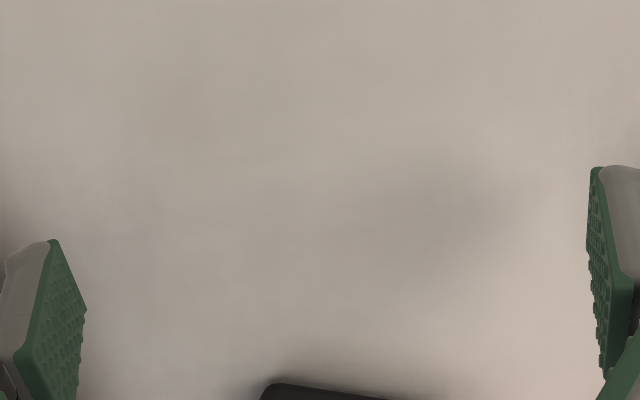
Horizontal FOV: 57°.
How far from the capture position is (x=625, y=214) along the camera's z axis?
124mm

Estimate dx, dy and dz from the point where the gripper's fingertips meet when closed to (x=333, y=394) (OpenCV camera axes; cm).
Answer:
(0.5, 6.6, 7.4)

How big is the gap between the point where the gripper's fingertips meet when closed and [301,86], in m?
0.052

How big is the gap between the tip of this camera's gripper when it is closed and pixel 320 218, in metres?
0.044

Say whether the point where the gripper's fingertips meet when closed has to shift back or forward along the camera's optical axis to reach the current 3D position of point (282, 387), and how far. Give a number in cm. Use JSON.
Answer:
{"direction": "forward", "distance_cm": 7.1}

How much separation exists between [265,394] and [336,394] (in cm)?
2.8

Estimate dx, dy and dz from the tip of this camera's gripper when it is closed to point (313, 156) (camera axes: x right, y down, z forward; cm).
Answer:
(-0.3, -2.6, 3.3)

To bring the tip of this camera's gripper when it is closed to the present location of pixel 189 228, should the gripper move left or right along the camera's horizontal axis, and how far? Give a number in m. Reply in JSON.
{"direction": "left", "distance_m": 0.046}

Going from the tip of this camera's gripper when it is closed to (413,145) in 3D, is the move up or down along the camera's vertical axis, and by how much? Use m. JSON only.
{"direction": "up", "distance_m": 0.029}

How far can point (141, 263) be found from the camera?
212mm

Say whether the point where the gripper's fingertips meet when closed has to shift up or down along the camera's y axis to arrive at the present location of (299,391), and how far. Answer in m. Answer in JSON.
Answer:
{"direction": "down", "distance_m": 0.064}

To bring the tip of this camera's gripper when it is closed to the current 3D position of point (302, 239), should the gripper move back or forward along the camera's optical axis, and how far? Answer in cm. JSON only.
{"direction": "forward", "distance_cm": 4.8}

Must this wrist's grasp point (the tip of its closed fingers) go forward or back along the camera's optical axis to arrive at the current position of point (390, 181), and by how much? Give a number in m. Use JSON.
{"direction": "forward", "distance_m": 0.037}

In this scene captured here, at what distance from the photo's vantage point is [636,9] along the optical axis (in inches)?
6.65

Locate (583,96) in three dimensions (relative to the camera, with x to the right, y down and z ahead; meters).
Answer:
(0.082, -0.032, 0.181)

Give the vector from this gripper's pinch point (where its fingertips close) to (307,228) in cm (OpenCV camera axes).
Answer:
(-0.5, -0.1, 4.6)

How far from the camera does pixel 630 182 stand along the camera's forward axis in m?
0.135

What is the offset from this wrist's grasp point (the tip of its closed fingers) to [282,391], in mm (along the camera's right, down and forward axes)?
(-15, 63, 69)
